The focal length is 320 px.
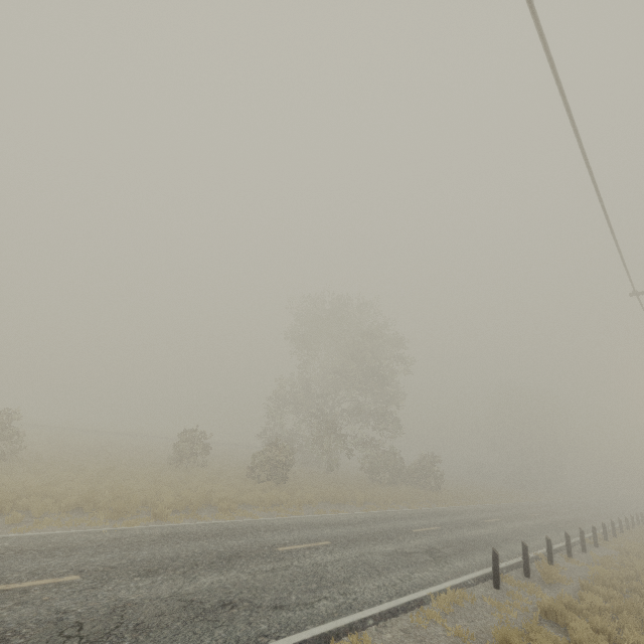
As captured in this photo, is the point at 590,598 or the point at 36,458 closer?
the point at 590,598

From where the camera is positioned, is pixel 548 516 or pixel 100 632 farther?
pixel 548 516

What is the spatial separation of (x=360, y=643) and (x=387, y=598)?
2.31m

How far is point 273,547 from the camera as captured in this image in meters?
10.0

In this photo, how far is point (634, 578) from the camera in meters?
12.3

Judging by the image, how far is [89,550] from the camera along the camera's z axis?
8.16 m

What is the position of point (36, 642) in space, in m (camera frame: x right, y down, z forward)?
(-4.34, 4.88, 4.90)

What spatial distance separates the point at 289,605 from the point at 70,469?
17.2 metres

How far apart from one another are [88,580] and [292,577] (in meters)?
4.55

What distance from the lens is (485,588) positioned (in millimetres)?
9852

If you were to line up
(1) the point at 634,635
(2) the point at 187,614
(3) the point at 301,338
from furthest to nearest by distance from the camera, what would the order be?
(3) the point at 301,338 → (1) the point at 634,635 → (2) the point at 187,614

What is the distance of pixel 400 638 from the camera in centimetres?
672

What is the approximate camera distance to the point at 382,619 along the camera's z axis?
722 centimetres

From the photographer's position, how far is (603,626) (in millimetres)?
7934

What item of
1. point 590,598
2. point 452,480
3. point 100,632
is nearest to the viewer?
point 100,632

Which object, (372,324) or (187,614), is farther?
(372,324)

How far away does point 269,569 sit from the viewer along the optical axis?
851 centimetres

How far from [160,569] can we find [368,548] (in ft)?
22.3

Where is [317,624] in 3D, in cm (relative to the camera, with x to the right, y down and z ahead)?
(-9, 611, 651)

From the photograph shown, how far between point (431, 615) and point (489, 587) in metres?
3.71

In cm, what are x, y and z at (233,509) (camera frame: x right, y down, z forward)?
(-400, 853, 1463)

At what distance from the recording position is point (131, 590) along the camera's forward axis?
6.62 metres

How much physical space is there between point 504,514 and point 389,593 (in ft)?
61.2
